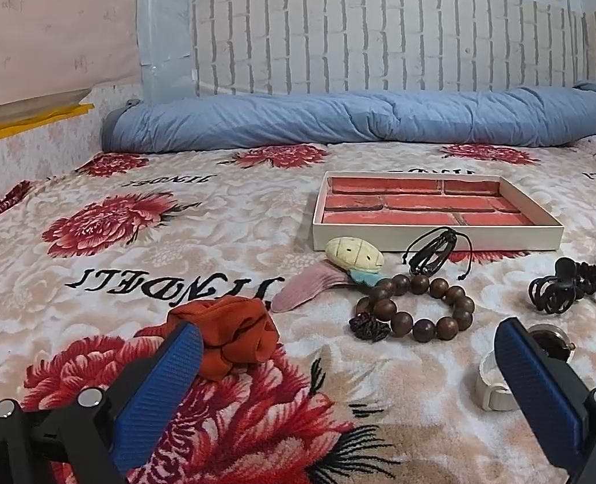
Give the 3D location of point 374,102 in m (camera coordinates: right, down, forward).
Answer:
(0.235, -0.444, 1.046)

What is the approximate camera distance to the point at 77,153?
986 millimetres

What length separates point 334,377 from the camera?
243 mm

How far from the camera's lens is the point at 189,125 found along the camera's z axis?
1067mm

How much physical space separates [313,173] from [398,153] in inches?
11.21

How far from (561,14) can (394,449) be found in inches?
73.39

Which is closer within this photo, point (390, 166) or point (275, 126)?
point (390, 166)

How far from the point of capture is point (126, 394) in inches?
2.99

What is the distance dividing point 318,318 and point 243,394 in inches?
4.31

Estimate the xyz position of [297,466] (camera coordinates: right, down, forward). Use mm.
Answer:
(-4, 126, 171)

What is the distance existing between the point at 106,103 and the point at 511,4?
173.3 centimetres

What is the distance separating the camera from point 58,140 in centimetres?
88.7

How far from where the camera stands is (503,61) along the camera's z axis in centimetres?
122.0

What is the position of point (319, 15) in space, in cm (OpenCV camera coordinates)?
(6.0, -92.5, 124.8)

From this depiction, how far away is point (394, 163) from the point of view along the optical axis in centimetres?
79.3

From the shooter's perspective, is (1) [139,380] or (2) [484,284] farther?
(2) [484,284]

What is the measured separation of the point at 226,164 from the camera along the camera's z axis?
899mm

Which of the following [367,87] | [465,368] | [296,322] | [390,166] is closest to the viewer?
[465,368]

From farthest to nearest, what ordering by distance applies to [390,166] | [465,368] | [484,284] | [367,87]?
[367,87] → [390,166] → [484,284] → [465,368]

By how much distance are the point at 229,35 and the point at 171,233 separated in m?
1.19

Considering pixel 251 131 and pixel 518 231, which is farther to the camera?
pixel 251 131

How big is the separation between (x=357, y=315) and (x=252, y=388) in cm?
11.8

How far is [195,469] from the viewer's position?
0.557 feet
